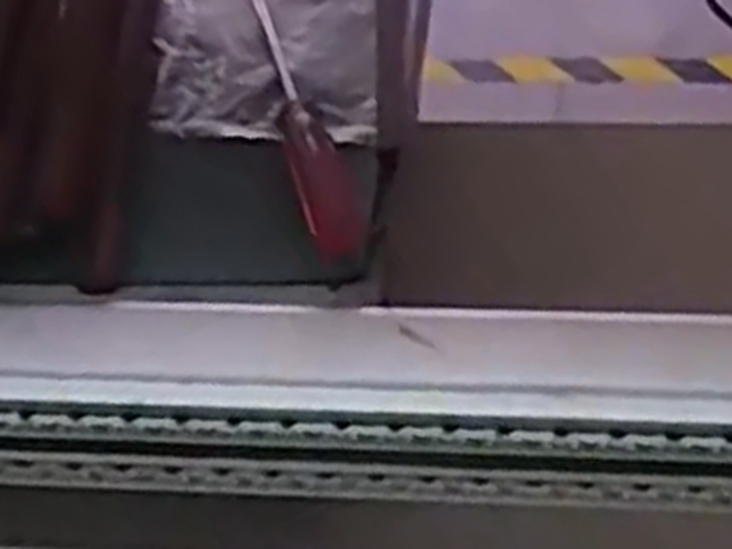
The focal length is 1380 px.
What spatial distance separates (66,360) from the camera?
0.506 metres

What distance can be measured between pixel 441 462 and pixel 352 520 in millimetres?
85

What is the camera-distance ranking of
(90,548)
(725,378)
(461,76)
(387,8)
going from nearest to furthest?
1. (725,378)
2. (90,548)
3. (387,8)
4. (461,76)

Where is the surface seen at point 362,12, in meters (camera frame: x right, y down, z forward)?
(-0.002, -0.124, 0.656)

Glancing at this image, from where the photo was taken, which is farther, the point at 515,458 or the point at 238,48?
the point at 238,48

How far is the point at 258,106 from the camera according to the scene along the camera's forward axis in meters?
0.604

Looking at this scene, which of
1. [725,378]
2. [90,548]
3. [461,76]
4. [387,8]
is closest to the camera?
[725,378]

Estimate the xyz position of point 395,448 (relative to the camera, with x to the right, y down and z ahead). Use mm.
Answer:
(11, 62, 496)

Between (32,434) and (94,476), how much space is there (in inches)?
1.16

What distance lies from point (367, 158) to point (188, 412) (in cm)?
14.4

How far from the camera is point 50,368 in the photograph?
505 mm

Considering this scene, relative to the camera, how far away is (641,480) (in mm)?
495

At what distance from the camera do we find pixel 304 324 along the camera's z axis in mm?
515

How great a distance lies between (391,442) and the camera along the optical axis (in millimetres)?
494

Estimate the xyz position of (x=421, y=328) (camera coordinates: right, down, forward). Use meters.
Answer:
(0.020, 0.020, 0.504)

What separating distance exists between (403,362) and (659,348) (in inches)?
3.57

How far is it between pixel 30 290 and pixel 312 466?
0.433 ft

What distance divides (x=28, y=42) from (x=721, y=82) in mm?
1397

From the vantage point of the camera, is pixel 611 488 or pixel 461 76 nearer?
pixel 611 488

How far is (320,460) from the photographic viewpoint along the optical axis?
0.507m

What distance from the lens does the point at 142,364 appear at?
0.503 meters

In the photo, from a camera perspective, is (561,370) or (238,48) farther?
(238,48)

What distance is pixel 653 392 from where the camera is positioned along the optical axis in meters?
0.478
